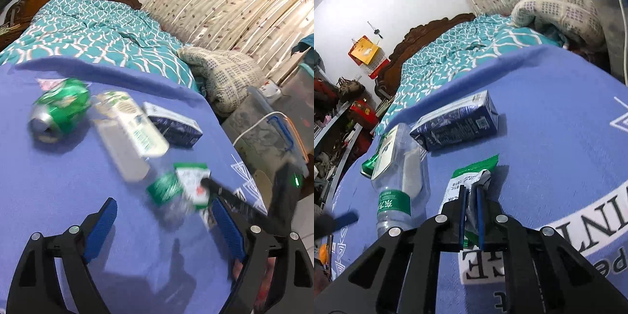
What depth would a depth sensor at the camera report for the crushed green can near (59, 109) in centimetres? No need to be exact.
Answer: 14
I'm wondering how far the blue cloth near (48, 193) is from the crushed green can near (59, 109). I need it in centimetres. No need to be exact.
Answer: 10
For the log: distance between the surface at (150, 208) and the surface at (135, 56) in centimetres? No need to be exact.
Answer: 57
